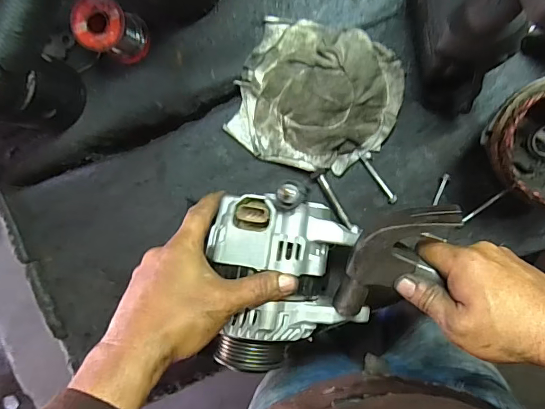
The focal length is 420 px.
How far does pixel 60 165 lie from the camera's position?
0.527 meters

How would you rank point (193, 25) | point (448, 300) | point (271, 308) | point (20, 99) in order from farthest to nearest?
point (193, 25) > point (20, 99) > point (271, 308) > point (448, 300)

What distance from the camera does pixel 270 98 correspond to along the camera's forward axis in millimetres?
452

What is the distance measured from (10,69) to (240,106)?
0.238 metres

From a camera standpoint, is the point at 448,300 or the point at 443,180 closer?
the point at 448,300

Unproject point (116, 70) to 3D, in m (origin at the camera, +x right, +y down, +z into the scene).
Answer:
(-0.166, -0.148, 0.494)

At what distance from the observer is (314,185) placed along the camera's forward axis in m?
0.462

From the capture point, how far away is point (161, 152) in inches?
19.53

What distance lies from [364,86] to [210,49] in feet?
0.569

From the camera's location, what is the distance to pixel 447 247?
1.060ft

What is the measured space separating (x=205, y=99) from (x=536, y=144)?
0.351 meters

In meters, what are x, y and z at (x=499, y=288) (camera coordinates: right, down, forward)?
(0.167, 0.062, 0.288)

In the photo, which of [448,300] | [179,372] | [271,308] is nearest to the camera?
[448,300]

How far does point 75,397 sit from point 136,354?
0.138 ft

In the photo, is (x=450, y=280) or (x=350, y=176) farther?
(x=350, y=176)

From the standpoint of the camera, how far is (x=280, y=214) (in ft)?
1.225

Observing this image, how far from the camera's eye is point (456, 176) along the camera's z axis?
427 mm

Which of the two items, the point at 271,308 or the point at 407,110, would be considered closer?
the point at 271,308

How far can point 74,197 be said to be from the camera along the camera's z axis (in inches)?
20.12

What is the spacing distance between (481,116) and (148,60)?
365 mm

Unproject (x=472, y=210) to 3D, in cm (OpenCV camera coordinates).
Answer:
(21.4, 0.6, 42.1)

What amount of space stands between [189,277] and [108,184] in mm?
208

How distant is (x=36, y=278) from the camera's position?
0.520m
